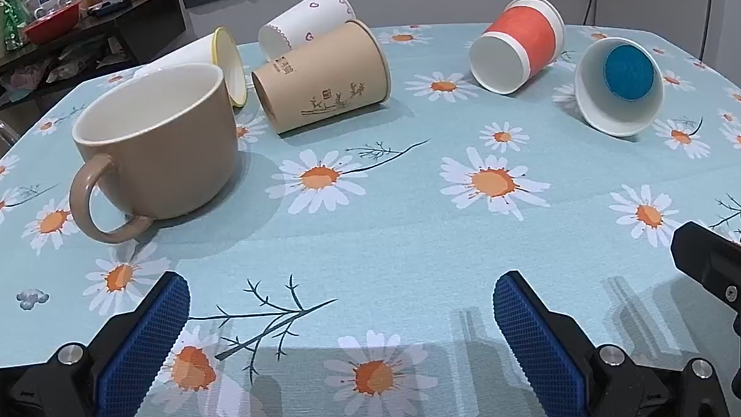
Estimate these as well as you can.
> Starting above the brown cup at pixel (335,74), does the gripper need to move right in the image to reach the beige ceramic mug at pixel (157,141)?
no
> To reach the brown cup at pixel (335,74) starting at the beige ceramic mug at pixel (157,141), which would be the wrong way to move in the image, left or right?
left
